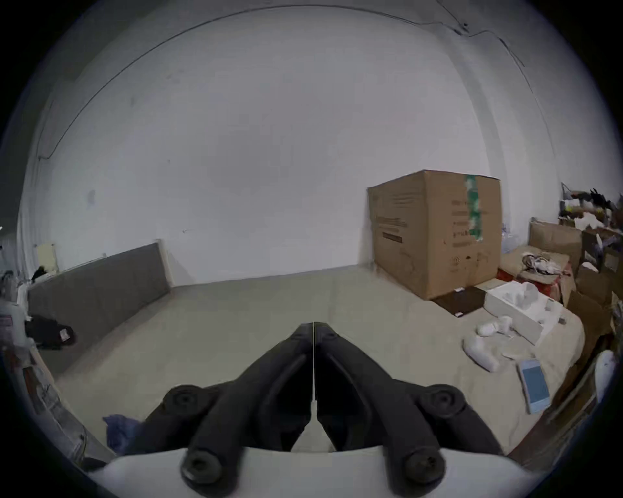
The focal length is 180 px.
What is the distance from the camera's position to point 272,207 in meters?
1.116

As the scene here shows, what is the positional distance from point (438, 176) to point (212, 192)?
48.81 inches

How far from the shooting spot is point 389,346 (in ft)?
1.420

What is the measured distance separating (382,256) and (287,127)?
1015mm

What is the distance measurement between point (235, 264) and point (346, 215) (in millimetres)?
800

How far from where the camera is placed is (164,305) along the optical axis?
81.6 centimetres

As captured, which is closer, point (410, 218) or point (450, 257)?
point (450, 257)

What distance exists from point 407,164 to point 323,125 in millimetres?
639

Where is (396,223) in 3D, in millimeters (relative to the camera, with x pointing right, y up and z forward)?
(412, 123, 825)

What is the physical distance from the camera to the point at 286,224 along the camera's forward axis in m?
1.143

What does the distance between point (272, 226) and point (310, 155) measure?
20.33 inches

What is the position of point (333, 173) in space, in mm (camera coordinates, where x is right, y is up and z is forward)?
(140, 479, 1098)

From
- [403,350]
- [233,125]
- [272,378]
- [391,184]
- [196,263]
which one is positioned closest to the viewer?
[272,378]

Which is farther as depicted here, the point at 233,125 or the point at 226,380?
the point at 233,125

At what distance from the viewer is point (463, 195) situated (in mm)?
546

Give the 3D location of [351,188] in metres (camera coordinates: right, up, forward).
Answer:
(0.256, 0.391, 1.124)

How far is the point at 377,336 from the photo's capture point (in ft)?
1.601

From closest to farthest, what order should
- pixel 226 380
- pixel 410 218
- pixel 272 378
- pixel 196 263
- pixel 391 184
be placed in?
pixel 272 378 → pixel 226 380 → pixel 410 218 → pixel 391 184 → pixel 196 263

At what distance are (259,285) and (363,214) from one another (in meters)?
0.791

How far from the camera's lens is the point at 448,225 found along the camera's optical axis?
1.865 ft

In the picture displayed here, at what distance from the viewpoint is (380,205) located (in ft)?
3.207

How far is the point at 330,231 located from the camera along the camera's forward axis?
1.169 m

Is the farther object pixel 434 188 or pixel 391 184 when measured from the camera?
pixel 391 184
